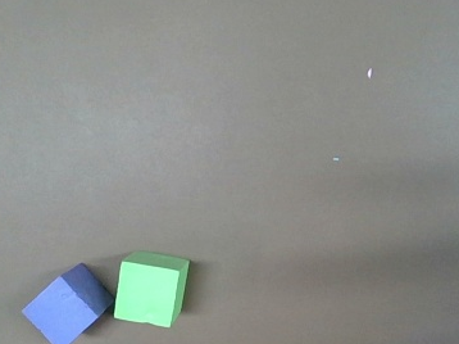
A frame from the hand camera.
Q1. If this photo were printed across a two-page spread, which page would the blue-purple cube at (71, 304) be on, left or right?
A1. left

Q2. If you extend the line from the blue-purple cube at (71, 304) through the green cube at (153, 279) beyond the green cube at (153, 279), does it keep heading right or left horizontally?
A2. right

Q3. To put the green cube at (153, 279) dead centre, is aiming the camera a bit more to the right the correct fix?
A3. no

